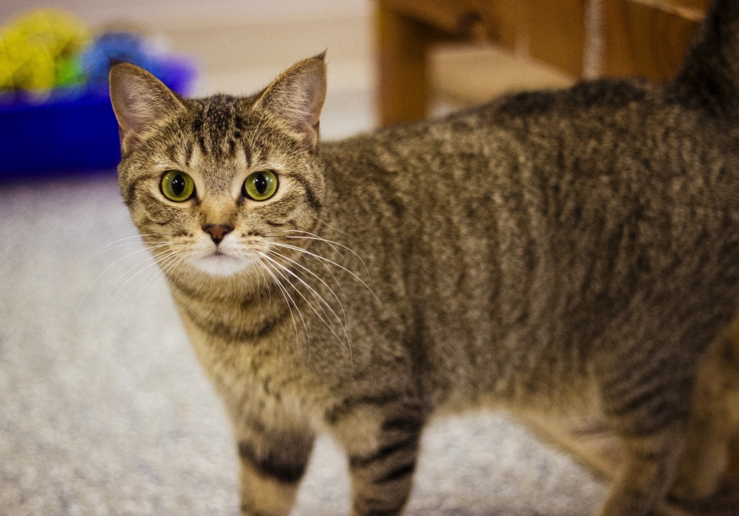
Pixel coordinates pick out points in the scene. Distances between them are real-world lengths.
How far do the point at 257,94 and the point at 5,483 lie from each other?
1.00 meters

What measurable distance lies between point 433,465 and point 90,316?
3.64ft

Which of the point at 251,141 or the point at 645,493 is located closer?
the point at 251,141

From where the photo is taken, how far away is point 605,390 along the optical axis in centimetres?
136

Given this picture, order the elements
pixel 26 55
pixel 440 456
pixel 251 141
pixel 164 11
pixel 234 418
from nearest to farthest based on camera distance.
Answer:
1. pixel 251 141
2. pixel 234 418
3. pixel 440 456
4. pixel 26 55
5. pixel 164 11

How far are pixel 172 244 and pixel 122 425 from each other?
0.84 m

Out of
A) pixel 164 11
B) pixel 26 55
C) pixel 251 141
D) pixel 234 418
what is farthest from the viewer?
pixel 164 11

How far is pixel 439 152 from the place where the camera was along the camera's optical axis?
1308 mm

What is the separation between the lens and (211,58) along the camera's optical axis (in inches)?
143

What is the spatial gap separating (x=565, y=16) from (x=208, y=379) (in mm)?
1012

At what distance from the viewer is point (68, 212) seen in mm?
2711

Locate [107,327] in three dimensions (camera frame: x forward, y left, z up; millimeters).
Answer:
(2105, 736, -194)

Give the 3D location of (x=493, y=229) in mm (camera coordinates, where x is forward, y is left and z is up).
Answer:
(1284, -213, 48)

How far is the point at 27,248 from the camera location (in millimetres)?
2482

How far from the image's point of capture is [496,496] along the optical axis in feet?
5.01

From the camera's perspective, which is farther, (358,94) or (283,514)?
(358,94)

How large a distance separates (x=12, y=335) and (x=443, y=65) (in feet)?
7.30

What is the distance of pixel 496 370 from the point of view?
133cm

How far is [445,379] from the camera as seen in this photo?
1.29 m

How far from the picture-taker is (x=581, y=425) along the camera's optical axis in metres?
1.75

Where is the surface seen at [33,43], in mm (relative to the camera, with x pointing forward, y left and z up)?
(2738, 1226, 782)

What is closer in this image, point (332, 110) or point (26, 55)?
point (26, 55)

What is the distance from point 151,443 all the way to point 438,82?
2.18 m
